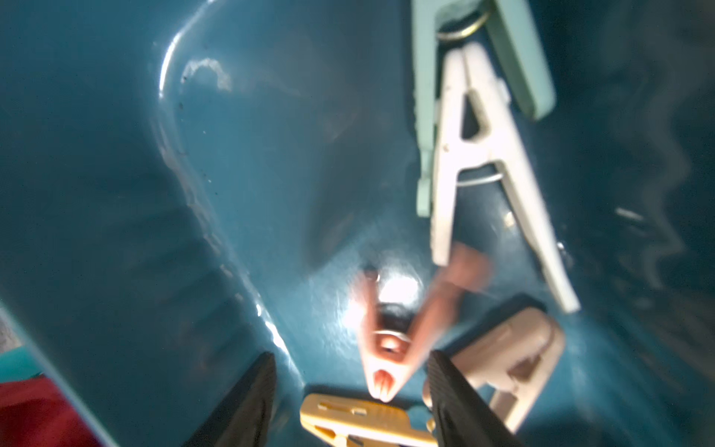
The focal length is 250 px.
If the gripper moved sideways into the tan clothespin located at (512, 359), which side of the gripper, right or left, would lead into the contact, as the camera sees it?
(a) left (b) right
b
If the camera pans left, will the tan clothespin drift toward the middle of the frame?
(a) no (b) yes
a
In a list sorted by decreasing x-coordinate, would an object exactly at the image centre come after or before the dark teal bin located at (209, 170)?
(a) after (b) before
b
